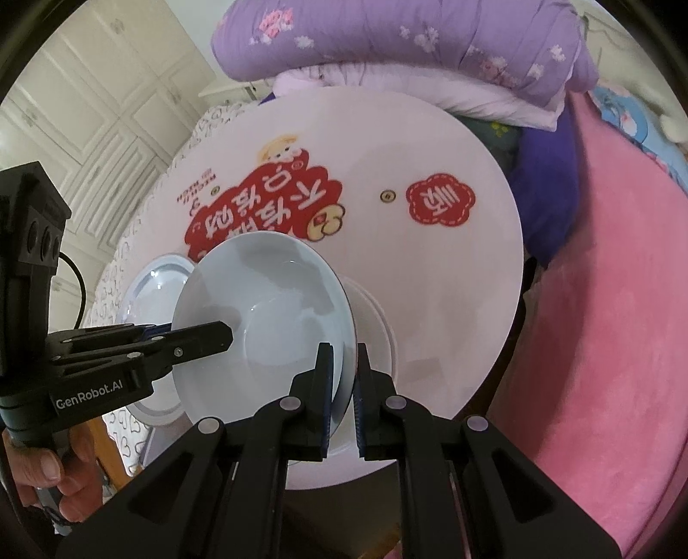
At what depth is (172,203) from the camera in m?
0.367

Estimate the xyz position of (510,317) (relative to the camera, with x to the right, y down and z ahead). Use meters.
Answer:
(0.140, 0.029, 0.183)

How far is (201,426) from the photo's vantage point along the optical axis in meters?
0.061

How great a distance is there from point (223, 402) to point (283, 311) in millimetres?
66

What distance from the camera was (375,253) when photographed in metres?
0.239

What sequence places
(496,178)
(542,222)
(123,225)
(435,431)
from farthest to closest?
(123,225)
(542,222)
(496,178)
(435,431)

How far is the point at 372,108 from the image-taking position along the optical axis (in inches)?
12.54

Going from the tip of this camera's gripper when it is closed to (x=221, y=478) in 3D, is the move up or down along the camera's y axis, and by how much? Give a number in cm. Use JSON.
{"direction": "down", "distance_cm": 1.8}

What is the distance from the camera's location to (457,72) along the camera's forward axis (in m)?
0.389

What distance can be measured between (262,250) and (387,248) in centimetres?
13.3

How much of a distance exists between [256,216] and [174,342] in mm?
211

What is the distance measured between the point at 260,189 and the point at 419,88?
46.8 cm

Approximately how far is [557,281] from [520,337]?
20.2cm

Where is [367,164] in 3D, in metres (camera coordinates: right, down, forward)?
(0.033, -0.134, 0.280)

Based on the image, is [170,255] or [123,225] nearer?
[170,255]

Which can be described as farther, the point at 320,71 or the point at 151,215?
the point at 320,71

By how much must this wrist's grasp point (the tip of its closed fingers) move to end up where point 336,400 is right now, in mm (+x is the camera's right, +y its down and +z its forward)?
(-2, 8, -38)

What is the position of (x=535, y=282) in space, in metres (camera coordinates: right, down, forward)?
(0.518, 0.001, 0.558)

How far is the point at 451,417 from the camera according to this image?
171mm

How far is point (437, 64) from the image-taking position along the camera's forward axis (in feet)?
1.248

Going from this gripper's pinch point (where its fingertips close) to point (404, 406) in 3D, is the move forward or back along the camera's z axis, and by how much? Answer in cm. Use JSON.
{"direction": "back", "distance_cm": 5.5}

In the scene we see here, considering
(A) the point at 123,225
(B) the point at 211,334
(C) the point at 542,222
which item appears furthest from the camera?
(A) the point at 123,225

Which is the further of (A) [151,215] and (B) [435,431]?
(A) [151,215]

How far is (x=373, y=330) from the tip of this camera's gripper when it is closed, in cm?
7.9

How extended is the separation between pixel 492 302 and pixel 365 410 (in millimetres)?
168

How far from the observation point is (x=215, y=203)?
328 millimetres

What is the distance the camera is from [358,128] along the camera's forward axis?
30.7 cm
